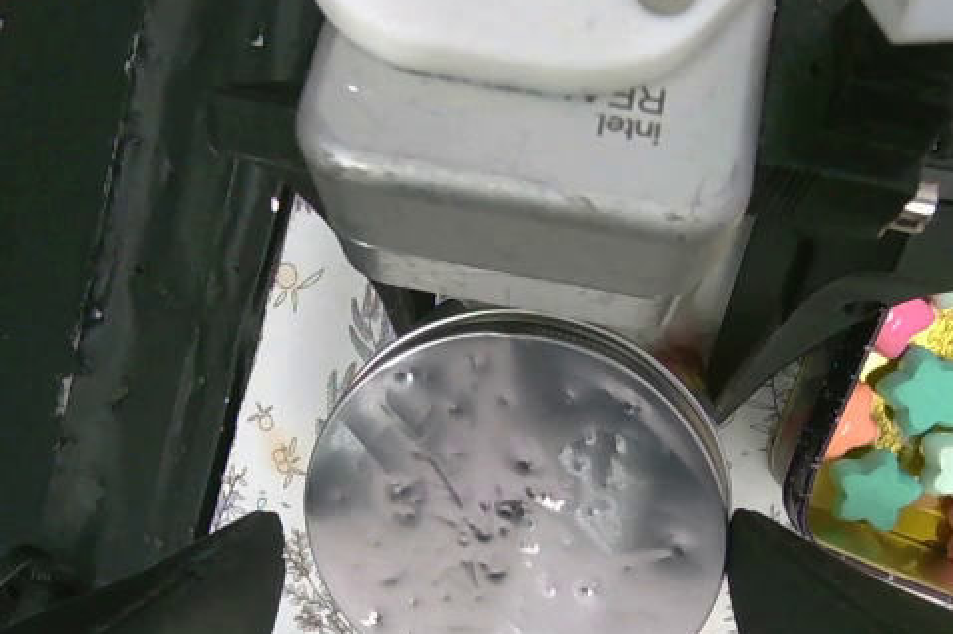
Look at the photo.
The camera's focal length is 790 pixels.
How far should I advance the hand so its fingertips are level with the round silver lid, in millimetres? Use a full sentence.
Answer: The along-axis distance from the fingertips to the round silver lid works out to 7 mm.
